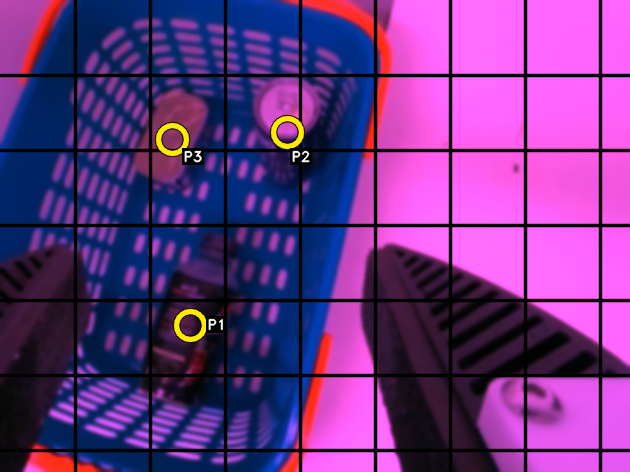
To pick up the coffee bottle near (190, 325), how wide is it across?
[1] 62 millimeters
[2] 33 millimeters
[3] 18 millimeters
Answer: 1
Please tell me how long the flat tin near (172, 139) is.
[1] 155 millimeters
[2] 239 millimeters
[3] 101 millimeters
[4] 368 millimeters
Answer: 3
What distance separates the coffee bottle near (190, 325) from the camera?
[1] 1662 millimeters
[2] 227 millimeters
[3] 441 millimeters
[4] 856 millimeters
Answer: 3
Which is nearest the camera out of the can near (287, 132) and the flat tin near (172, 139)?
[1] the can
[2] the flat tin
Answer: 1
